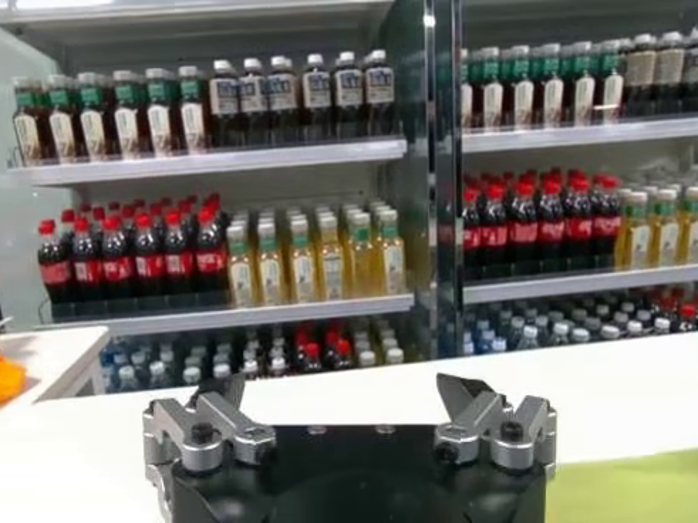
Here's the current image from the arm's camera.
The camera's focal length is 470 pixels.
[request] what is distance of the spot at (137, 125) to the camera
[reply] approx. 100 centimetres
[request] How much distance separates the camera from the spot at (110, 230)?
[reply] approx. 102 centimetres
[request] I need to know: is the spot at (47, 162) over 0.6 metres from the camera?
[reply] yes
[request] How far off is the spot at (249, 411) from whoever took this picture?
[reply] approx. 52 centimetres
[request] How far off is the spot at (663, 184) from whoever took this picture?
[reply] approx. 131 centimetres
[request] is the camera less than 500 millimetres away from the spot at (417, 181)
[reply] no
